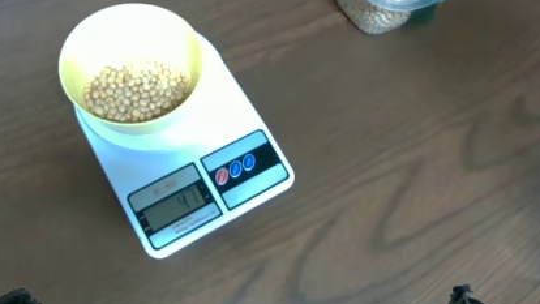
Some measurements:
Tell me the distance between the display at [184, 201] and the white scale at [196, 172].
I get 2.8 centimeters.
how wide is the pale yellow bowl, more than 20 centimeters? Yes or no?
no
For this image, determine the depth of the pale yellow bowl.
I'd say 38.3 centimeters.
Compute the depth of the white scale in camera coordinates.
I'd say 38.1 centimeters.
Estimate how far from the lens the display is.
Approximately 37.3 centimeters.
